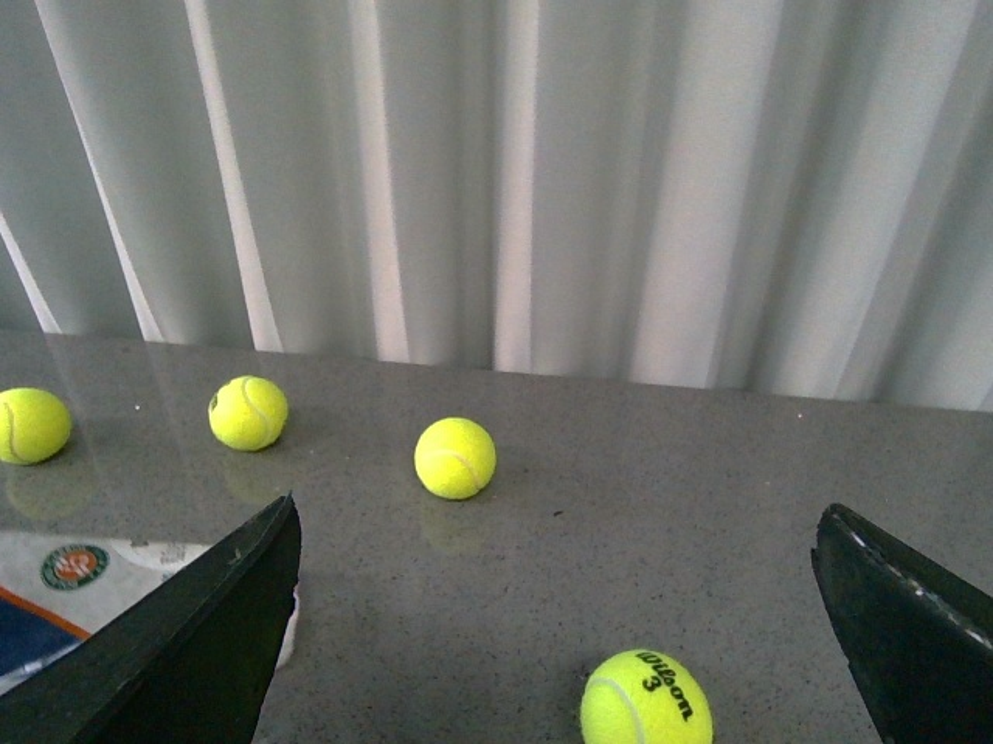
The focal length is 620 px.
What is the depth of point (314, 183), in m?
0.666
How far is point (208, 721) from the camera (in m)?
0.075
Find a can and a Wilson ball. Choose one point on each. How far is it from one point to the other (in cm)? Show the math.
Can: at (72, 575), depth: about 44.7 cm
Wilson ball: at (646, 702), depth: about 30.1 cm
Gap across the image: about 38.4 cm
Depth gap = 44.7 - 30.1 = 14.6 cm
Total distance = sqrt(gap across the image^2 + depth gap^2) = sqrt(38.4^2 + 14.6^2) = 41.1 cm
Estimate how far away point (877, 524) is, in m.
0.514
